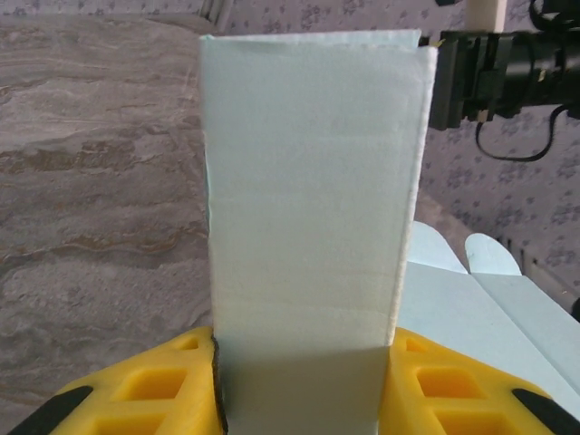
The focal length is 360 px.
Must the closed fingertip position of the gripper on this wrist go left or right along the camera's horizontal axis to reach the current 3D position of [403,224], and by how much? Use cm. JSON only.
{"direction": "right", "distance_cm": 1.9}

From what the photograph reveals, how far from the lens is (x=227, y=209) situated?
6.7 cm

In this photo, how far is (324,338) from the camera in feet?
0.244

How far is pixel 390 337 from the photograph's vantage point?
0.074m

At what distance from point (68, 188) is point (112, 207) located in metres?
0.039

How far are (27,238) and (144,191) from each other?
0.342ft

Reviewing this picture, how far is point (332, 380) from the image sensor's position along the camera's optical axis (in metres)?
0.078

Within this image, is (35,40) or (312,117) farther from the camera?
(35,40)

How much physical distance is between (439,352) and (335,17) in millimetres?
686

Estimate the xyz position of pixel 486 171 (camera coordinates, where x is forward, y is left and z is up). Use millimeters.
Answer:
(638, -346, 84)

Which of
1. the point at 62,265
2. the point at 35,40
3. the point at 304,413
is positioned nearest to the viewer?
the point at 304,413

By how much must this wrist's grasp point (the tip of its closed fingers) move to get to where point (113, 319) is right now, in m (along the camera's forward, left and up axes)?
(0.161, 0.131, -0.038)

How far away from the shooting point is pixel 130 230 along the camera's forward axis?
0.308m

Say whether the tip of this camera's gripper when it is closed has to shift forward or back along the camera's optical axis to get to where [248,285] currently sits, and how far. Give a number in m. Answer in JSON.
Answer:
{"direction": "back", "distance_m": 0.021}

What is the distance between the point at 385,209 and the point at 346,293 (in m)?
0.019

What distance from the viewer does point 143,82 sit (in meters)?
0.453

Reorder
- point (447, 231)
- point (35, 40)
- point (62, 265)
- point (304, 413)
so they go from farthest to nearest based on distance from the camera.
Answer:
point (447, 231) → point (35, 40) → point (62, 265) → point (304, 413)

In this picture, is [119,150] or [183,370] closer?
[183,370]

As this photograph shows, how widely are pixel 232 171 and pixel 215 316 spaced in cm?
3.2

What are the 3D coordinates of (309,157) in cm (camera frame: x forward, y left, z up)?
(6.3, -0.3, 1.1)

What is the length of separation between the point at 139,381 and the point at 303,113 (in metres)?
0.060

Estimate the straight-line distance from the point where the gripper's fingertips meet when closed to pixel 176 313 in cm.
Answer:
21.3

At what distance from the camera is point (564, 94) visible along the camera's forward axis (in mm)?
275

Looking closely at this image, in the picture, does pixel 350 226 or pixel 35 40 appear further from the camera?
pixel 35 40

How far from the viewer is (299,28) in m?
0.678

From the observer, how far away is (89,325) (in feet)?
0.801

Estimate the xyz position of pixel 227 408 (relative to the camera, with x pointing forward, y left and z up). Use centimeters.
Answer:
(8.1, 1.5, -4.4)
